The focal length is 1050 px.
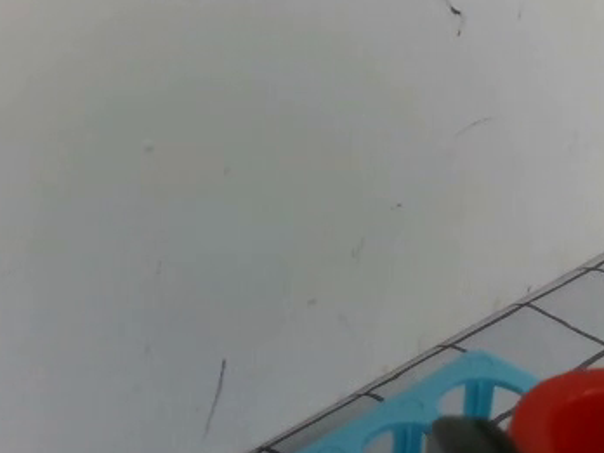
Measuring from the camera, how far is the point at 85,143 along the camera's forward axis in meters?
0.272

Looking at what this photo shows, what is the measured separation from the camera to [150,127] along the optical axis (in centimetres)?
28.5

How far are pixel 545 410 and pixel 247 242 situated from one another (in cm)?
21.7

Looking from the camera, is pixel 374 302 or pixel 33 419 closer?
pixel 33 419

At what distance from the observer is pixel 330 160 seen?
0.339 metres

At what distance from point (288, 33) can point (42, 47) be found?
82 mm

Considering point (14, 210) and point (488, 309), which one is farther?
point (488, 309)

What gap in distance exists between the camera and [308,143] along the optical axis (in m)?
0.330

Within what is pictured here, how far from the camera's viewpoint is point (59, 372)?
0.289 meters

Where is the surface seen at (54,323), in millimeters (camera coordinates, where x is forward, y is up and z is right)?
(283, -26, -67)

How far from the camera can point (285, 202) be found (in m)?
0.331

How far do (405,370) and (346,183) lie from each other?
0.299 feet

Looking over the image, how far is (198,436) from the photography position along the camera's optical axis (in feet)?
1.106

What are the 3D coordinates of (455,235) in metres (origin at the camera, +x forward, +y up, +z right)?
(0.400, -0.003, 0.057)

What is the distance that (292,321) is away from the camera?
0.352 m

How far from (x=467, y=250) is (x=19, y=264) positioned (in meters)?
0.195

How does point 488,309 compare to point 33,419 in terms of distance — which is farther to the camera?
point 488,309

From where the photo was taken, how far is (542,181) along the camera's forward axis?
430mm

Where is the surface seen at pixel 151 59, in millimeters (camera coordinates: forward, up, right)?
(278, 44, -40)

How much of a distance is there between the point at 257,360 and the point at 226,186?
66 mm

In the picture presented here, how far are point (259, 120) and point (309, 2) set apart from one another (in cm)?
3.7
